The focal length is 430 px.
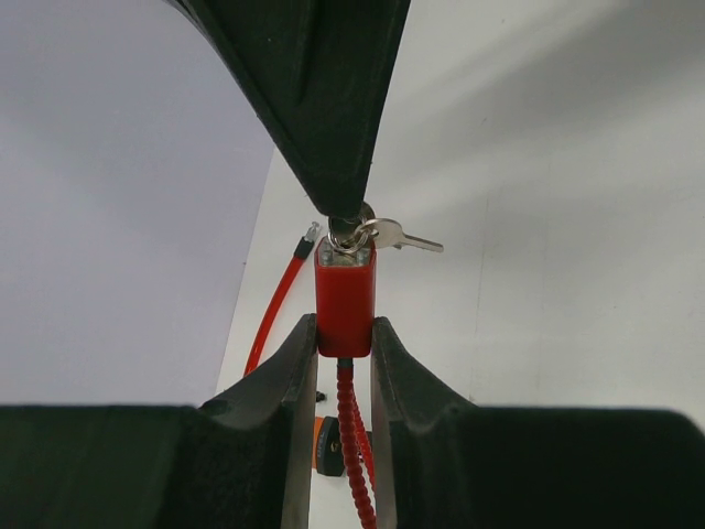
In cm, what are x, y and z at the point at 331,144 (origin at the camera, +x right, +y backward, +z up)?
(-0.7, -11.6, 3.4)

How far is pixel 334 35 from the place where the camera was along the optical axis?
0.108 m

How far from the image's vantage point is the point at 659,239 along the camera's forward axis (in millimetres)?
214

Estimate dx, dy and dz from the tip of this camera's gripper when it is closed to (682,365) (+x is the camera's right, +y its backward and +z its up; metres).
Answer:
(0.153, -0.043, -0.025)

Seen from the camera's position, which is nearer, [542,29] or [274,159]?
[542,29]

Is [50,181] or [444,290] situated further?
[50,181]

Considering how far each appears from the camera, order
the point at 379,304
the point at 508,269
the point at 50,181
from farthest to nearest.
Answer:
1. the point at 50,181
2. the point at 379,304
3. the point at 508,269

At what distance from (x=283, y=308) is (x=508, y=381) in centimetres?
32.7

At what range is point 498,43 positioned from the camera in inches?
13.89

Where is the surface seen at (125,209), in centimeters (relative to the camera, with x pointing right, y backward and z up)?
(-31.6, -58.4, 8.3)

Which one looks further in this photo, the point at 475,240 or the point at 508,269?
the point at 475,240

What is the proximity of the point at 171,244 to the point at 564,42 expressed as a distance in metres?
0.535

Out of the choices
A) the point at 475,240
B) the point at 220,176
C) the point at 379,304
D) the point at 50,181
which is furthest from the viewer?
the point at 220,176

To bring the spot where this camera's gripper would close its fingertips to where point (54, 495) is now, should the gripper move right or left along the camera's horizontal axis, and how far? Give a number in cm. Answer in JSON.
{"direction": "left", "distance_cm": 1.7}

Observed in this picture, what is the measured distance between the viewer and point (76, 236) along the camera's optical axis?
545 mm

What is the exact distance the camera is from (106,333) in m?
0.554

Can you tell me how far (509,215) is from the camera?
29.4 centimetres

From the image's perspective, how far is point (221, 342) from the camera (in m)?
0.645

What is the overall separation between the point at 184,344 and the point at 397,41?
1.927 ft

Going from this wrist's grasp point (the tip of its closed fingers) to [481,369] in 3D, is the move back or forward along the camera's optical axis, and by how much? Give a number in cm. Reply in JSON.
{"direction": "forward", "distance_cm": 12.7}

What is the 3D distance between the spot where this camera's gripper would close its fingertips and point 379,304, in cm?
23.4

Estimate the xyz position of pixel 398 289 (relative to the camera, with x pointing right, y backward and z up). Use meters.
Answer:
(0.037, -0.366, -0.016)

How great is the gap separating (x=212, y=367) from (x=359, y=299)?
1.861ft

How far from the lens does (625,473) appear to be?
0.031 metres

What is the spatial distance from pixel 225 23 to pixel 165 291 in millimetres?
561

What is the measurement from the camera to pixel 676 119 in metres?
0.224

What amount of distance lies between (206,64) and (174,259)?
32.1 centimetres
